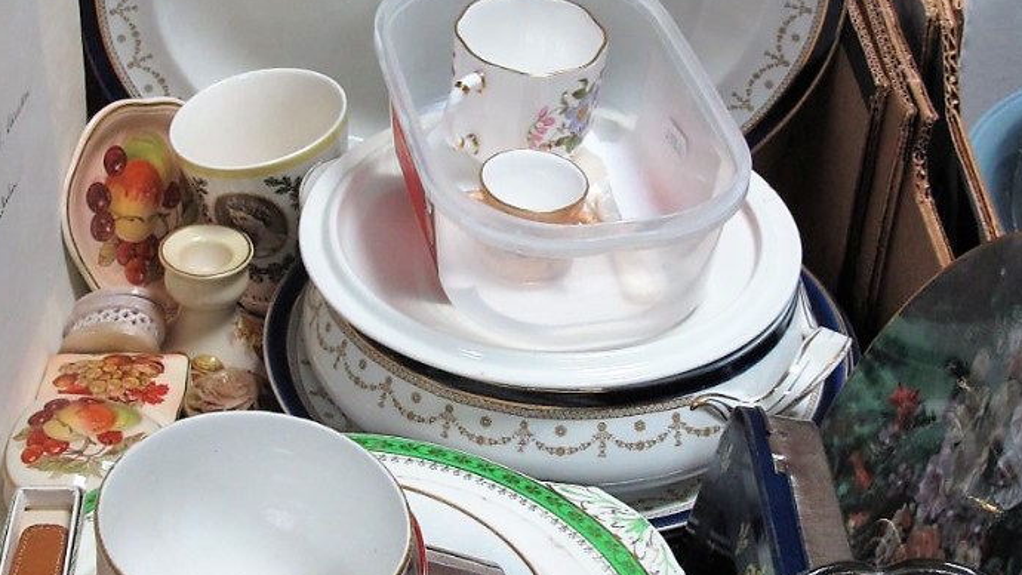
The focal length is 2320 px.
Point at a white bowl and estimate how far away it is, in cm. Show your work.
Position in the image: (570, 423)
Edge pixels: (326, 390), (815, 406)
Apparent size = sqrt((815 - 326)^2 + (406 - 390)^2) = 489 px
Real size: about 17.6 cm
Distance from the camera = focal length * real size / apparent size = 2320 * 17.6 / 489 = 83.5 cm
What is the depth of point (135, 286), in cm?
92.1
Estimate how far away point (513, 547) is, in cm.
79.3
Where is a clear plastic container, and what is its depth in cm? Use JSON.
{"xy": [624, 162], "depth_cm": 94.8}
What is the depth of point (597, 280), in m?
0.877
